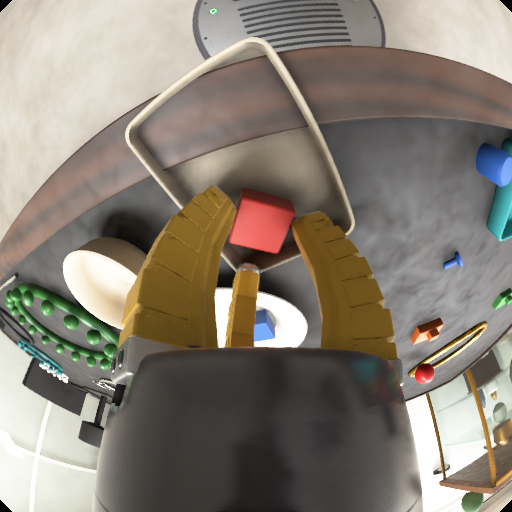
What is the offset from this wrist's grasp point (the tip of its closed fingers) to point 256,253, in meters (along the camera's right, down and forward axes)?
(-0.001, 0.009, 0.030)

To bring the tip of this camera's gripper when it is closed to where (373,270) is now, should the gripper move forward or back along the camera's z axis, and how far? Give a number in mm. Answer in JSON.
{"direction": "forward", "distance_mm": 46}

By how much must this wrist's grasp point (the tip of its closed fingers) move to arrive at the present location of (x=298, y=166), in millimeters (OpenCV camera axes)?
(25, -44, -14)

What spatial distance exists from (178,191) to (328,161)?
3.48 inches

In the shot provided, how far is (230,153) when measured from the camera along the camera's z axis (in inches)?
4.58

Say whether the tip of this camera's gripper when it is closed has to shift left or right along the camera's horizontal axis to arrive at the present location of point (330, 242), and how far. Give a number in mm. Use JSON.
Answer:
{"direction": "right", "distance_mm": 35}

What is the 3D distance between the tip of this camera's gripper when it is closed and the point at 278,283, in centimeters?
7.0

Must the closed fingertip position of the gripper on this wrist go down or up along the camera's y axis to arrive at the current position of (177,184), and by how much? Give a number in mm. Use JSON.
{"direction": "up", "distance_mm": 33}

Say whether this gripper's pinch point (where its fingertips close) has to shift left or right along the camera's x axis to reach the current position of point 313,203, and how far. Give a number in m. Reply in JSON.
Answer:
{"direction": "right", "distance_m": 0.038}

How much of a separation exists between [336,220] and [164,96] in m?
0.13

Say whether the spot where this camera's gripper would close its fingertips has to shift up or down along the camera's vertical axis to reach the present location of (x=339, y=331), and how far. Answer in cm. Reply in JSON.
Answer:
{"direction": "down", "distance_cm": 3.6}

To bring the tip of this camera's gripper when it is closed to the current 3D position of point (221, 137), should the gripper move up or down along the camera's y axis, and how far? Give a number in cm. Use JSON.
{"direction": "up", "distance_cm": 5.2}

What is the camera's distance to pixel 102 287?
174 millimetres

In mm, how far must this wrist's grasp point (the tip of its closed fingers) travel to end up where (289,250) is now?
28

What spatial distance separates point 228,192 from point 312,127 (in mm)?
67

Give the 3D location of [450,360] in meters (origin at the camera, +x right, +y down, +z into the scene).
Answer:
(0.687, 0.369, 0.462)

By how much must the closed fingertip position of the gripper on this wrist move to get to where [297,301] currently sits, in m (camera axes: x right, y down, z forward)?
(0.041, 0.057, 0.073)

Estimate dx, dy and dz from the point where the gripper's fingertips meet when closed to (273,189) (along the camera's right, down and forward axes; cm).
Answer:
(1.0, -3.1, -0.3)

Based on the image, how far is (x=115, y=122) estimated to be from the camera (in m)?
0.09

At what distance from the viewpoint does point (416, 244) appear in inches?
6.34
